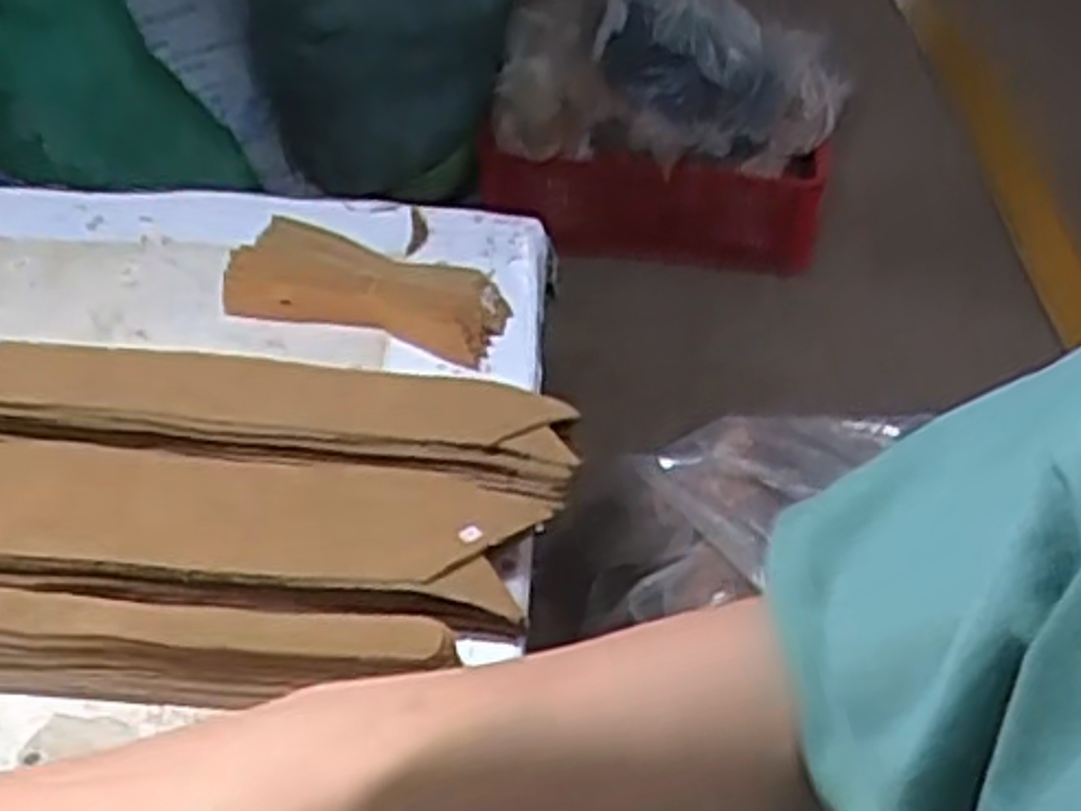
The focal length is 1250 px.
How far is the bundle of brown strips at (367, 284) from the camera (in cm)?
59.8
